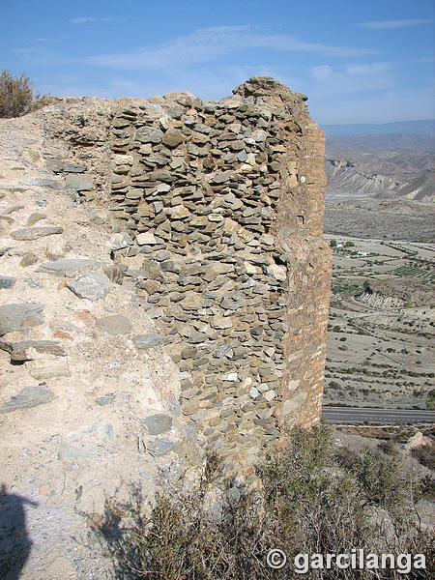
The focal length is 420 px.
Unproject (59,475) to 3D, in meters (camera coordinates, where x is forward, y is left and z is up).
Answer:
(2.48, 0.93, -1.09)

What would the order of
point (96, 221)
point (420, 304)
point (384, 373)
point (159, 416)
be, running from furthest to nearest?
point (420, 304), point (384, 373), point (96, 221), point (159, 416)

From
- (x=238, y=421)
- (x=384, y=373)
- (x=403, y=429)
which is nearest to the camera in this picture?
(x=238, y=421)

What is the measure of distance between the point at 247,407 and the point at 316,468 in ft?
4.01

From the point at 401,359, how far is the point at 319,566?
33.4 m

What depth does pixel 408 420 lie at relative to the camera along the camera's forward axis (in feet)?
77.7

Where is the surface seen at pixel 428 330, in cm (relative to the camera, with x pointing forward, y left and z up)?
(3947, -1973, -375)

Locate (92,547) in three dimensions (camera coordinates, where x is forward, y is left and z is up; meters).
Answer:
(2.21, 0.66, -1.35)

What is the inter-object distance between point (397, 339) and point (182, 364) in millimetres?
35771

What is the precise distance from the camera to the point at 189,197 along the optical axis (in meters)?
4.64

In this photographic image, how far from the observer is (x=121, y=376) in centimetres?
323

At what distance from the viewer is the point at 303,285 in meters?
5.44

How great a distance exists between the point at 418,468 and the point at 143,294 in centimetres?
1344

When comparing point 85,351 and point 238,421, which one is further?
point 238,421

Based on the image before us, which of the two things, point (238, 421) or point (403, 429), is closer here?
point (238, 421)

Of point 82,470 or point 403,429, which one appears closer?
point 82,470

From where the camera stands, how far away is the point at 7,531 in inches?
83.6

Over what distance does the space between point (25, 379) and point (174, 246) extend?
222 centimetres

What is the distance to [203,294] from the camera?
15.6 ft

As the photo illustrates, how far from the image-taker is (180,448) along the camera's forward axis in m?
3.08

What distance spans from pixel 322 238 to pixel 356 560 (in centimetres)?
410

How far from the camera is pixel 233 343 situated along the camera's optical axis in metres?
5.02

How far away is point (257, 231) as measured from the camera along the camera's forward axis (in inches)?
203
